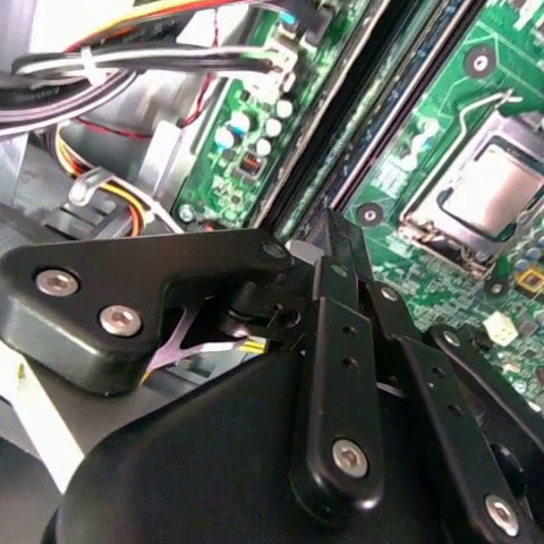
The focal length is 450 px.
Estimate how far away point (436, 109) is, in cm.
18.2
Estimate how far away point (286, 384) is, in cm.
8.3
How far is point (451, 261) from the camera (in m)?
0.214
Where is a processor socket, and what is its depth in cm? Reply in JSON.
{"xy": [473, 210], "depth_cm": 19.7}
